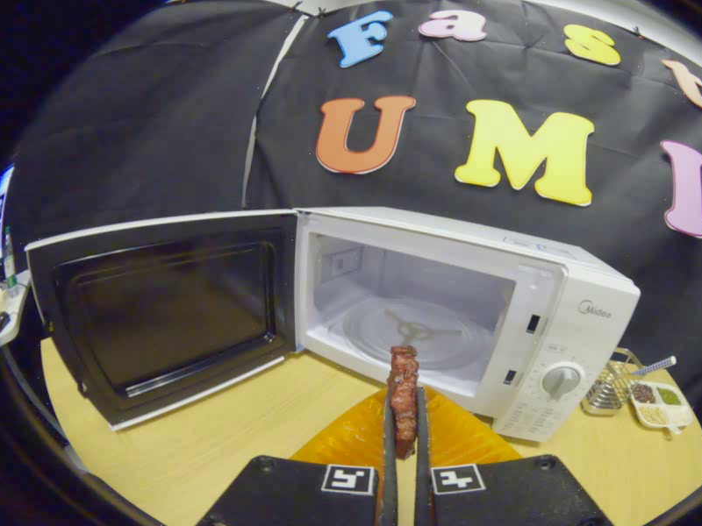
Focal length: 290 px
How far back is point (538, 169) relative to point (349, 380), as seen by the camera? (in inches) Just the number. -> 6.3
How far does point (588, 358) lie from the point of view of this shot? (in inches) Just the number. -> 7.1
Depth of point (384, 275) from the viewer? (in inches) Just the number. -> 23.5
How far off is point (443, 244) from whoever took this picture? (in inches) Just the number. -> 10.8
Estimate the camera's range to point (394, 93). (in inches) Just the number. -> 27.0
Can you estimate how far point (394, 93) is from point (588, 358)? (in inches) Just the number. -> 33.7
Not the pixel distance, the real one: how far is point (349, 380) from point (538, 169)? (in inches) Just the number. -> 26.7
